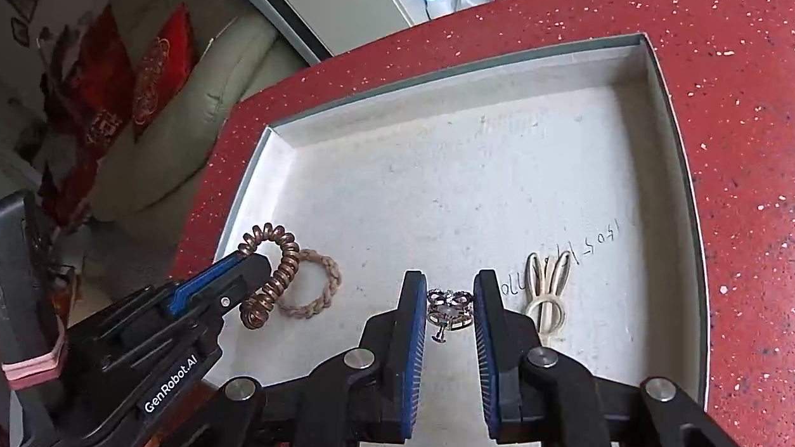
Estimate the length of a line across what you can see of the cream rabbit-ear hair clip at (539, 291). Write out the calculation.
Physical span ≈ 1.8 cm
Edge pixels: (524, 290), (563, 295)
Span in pixels = √((563 - 524)² + (295 - 290)²) = 39 px
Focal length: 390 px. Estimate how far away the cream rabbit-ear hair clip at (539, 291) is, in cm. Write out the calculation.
Depth = focal length · physical span / span in pixels = 390 · 1.8 / 39 = 18.0 cm
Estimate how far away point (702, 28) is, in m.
0.20
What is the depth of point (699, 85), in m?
0.19
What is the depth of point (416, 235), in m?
0.22
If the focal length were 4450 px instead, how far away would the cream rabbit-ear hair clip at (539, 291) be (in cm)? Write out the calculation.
Depth = focal length · physical span / span in pixels = 4450 · 1.8 / 39 = 205.4 cm
